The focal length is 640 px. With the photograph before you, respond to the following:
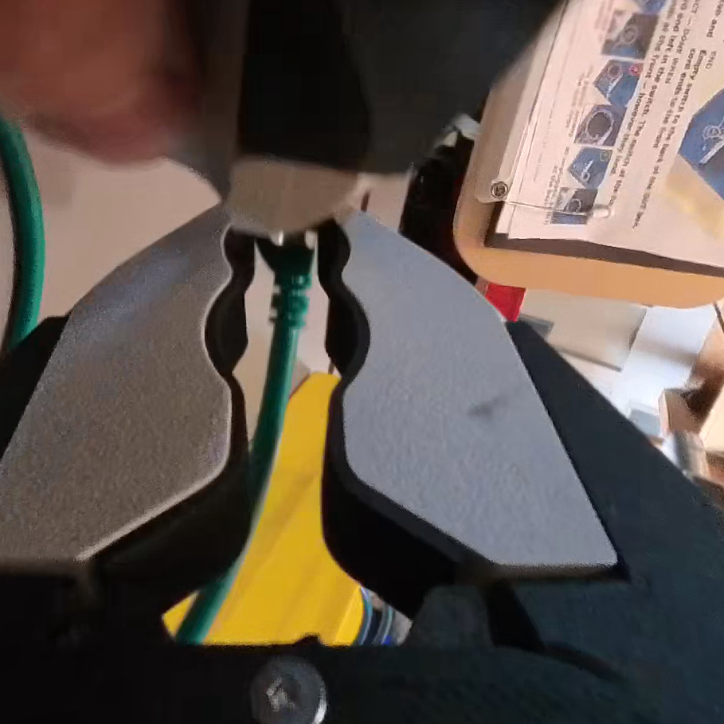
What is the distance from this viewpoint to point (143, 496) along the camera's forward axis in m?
0.07

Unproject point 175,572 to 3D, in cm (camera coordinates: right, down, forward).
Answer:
(-2.1, 2.2, 7.4)

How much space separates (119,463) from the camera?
7.3 centimetres

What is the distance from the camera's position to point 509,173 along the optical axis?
417 mm

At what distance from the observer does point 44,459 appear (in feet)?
0.24

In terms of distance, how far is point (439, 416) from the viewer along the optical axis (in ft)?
0.28

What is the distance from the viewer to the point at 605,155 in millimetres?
439

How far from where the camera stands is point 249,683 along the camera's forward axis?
5.6 cm

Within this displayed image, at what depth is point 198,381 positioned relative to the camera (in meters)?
0.08

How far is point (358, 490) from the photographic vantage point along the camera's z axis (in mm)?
75
